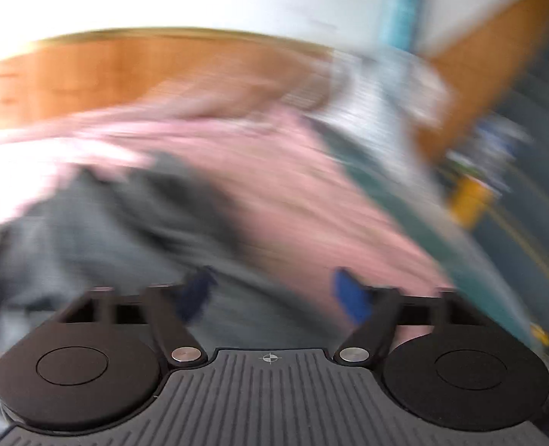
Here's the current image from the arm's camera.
Q1. depth of the point at (303, 196)
(A) 93.2 centimetres
(B) 45.3 centimetres
A1. B

Q2. What's the distance to the point at (311, 164) from the camera position?
(A) 53.8 centimetres
(B) 25.7 centimetres
(C) 112.7 centimetres
A2. A

Q3. Is the point at (429, 349) at a shallower depth than the point at (389, 29)?
(A) No
(B) Yes
A3. B

Q4. Depth of the point at (232, 43) from the viewer?
(A) 51.7 centimetres
(B) 101.9 centimetres
A4. A

Q5. Tell me how far into the scene the point at (323, 127) sits, measured from the camera.
(A) 66.4 centimetres
(B) 41.5 centimetres
A5. A

Q6. Is distance camera to the point at (358, 358) smaller than 13 centimetres?
(A) No
(B) Yes
A6. B

